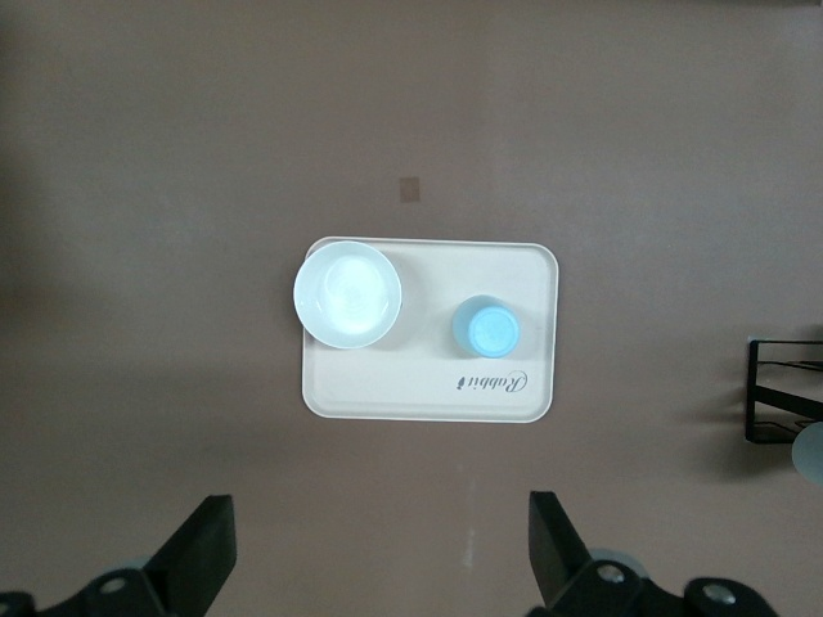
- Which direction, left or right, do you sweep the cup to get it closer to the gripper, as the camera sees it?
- left
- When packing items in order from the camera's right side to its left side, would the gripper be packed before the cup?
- no
